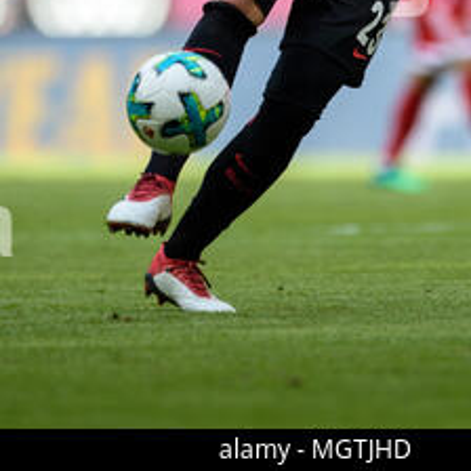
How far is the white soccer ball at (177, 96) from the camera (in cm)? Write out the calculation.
Edge pixels: (180, 49), (180, 155)
Actual span: about 29.3 cm
Span in pixels = 155 - 49 = 106 px
Focal length: about 4100 px
Distance from the camera = focal length * actual span / span in pixels = 4100 * 29.3 / 106 = 1133.3 cm
